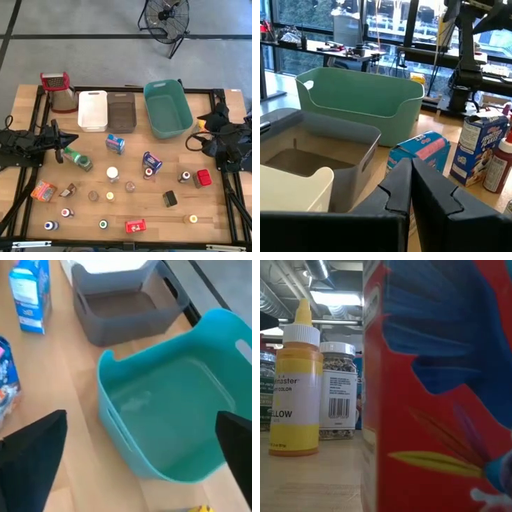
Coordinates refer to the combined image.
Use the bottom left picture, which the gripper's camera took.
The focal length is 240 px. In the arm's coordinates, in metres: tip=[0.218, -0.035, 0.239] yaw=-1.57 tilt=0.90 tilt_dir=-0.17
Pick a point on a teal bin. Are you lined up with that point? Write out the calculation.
Teal bin: at (196, 411)
Where the gripper would land if it went straight down: (91, 486)
Error right in the picture ~ 0.177 m
Error up in the picture ~ 0.126 m
Picture right, in the arm's axes = (cos(yaw), sin(yaw)) = (cos(-1.57), sin(-1.57)) = (0.001, -1.000)
Picture up, in the arm's axes = (-sin(yaw), cos(yaw)) = (1.000, 0.001)
Move = error right * picture right + error up * picture up = 0.177 * (0.001, -1.000) + 0.126 * (1.000, 0.001) = (0.126, -0.177) m
Target = tip + move = (0.218, -0.035) + (0.126, -0.177) = (0.344, -0.212) m
Distance to move = sqrt(0.126**2 + (-0.177)**2) = 0.217 m
Lined up (within 0.02 m)? 0.217 >= 0.02, so no
